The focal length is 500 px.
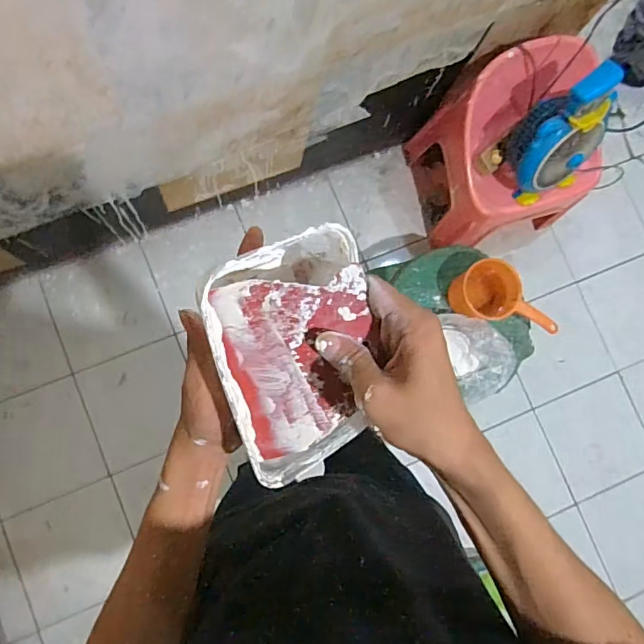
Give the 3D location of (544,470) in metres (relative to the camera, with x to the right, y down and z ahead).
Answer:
(0.634, 0.426, 1.444)

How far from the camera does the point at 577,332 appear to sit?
152.0 centimetres

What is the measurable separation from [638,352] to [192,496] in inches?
59.86

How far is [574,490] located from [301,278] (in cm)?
144.7

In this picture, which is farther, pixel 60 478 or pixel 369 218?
pixel 369 218

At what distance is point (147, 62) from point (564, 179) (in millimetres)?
989

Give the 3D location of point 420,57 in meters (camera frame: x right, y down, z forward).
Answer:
(0.218, -0.586, 1.133)

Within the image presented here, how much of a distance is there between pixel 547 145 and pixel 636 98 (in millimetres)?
735

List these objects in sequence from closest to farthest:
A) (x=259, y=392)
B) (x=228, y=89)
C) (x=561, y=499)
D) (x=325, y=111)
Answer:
1. (x=259, y=392)
2. (x=228, y=89)
3. (x=325, y=111)
4. (x=561, y=499)

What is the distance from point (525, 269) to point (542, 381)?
0.34 metres

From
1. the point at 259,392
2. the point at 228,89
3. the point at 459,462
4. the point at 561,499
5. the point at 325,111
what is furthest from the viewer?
the point at 561,499

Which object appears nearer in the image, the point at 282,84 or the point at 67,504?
the point at 282,84

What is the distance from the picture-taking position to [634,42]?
5.369 ft

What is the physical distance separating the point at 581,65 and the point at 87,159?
1.12 m

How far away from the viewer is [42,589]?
1.21 m

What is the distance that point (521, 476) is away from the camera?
1.46 metres

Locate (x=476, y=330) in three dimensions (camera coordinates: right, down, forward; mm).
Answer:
(358, 20, 1178)

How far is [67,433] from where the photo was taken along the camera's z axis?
1.30 metres

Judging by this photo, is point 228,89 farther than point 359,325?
Yes

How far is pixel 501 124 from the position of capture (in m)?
1.29

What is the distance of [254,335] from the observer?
32.9 cm

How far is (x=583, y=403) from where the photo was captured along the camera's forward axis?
1.50 m

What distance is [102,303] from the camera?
135.2 centimetres
